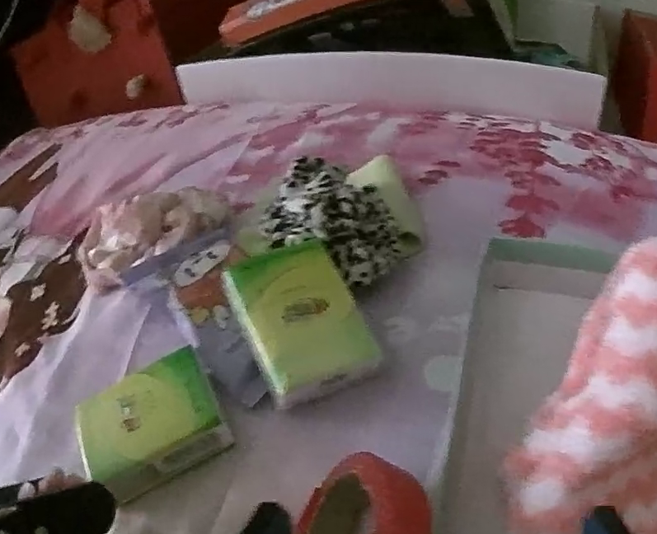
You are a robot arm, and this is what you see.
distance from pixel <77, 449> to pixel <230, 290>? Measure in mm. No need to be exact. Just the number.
107

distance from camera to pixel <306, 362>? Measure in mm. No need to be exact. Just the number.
191

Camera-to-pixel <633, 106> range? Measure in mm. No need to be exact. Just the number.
416

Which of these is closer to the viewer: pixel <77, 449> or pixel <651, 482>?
pixel <651, 482>

